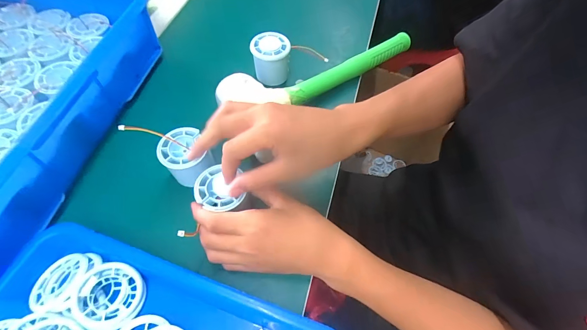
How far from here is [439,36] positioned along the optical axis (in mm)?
844

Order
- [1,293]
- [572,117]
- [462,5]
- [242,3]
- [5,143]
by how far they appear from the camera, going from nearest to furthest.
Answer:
[572,117], [1,293], [5,143], [242,3], [462,5]

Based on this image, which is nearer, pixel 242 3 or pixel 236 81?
pixel 236 81

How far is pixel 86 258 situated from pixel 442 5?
953 millimetres

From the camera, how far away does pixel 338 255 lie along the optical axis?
281mm

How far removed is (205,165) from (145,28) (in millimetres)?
236

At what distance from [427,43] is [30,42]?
2.932 ft

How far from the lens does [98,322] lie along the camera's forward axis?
11.10 inches

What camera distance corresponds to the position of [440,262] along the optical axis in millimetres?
360

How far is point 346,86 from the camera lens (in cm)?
45.3

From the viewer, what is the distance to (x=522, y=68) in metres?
0.244

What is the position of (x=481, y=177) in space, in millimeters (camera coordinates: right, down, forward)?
(206, 14, 312)

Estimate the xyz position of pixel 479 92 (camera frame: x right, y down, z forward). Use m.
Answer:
(0.194, -0.075, 0.299)

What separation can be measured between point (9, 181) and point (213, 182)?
19.0 cm

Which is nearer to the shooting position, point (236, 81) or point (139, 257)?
point (139, 257)

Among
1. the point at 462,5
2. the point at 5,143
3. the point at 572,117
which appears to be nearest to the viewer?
the point at 572,117

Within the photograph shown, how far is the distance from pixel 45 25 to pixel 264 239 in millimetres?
449

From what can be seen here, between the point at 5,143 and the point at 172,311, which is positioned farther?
the point at 5,143

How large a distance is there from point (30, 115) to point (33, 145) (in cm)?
7.6

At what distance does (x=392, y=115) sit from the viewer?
1.020 ft

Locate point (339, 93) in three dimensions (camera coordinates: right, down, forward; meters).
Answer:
(0.072, -0.110, 0.451)

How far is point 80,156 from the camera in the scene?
0.384 metres

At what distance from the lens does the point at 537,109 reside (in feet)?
0.784
